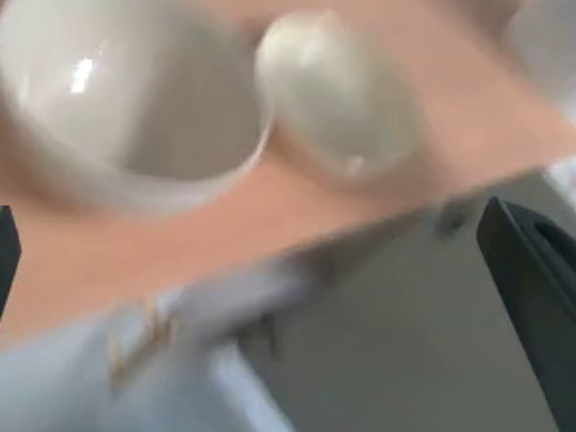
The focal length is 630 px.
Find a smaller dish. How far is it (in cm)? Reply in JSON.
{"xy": [333, 81], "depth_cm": 49.6}
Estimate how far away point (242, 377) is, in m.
1.240
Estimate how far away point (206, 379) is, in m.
1.206
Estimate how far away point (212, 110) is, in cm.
36.7
